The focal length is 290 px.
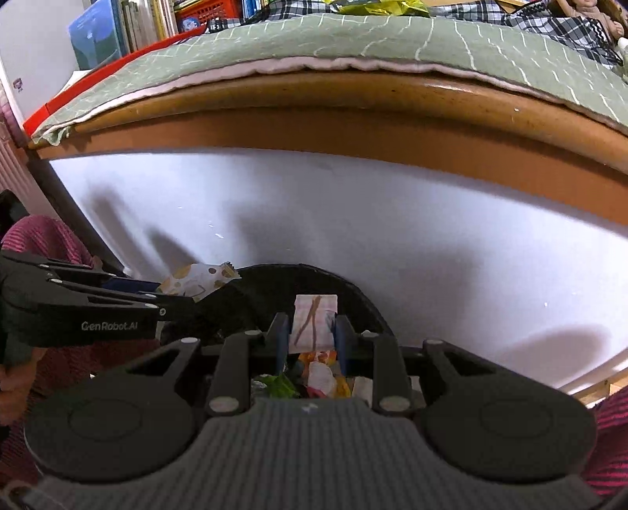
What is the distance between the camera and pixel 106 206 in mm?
553

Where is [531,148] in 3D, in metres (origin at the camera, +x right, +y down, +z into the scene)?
(0.124, -0.058, 0.122)

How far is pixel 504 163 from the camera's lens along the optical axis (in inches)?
5.58

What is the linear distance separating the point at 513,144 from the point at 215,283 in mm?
228

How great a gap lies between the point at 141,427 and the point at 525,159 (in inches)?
7.95

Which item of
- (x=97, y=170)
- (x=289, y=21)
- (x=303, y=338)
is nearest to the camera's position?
(x=303, y=338)

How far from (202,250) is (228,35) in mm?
366

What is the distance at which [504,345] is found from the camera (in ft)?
1.004

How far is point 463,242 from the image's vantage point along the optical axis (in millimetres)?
234

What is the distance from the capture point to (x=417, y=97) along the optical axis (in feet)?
0.426

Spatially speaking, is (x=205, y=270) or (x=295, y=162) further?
(x=295, y=162)

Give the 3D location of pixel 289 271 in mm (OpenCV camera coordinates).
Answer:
(-26, 26, 374)

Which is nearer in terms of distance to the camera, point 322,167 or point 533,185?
point 533,185

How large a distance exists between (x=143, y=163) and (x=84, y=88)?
306 mm

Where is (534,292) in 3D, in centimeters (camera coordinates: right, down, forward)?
(22.6, 4.1, 22.9)

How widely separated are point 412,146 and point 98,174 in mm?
568

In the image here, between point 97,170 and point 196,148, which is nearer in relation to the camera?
point 196,148

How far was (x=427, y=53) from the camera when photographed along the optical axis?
0.130 metres

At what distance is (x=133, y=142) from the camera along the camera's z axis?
11.42 inches

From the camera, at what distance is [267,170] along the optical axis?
0.898ft

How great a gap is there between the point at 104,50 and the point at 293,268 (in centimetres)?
74.3

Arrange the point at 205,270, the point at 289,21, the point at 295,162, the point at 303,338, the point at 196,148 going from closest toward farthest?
1. the point at 303,338
2. the point at 205,270
3. the point at 295,162
4. the point at 196,148
5. the point at 289,21

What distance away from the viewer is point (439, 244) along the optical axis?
0.249m
